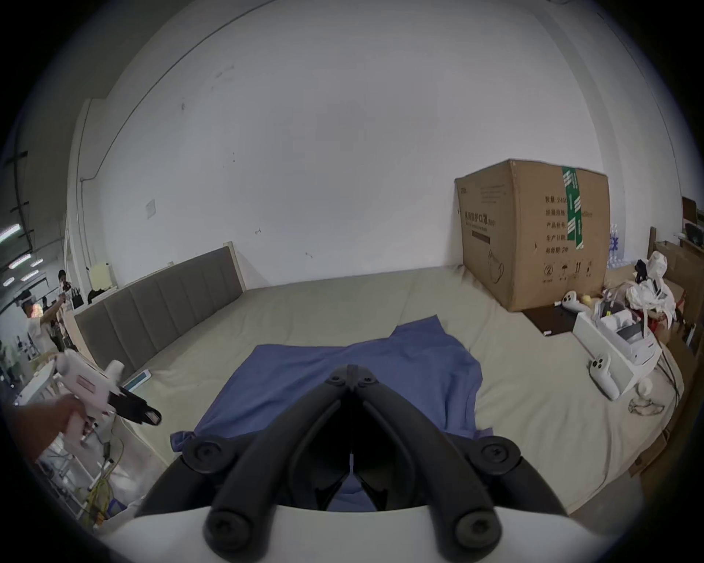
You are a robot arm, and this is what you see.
Between the point at (384, 275) and the point at (494, 303), the one more in the foreground is the point at (494, 303).
From the point at (254, 109) to the point at (406, 422) it is 65.9 inches.
Measured point to point, the point at (204, 236) and the point at (494, 303) are 76.0 inches apart.
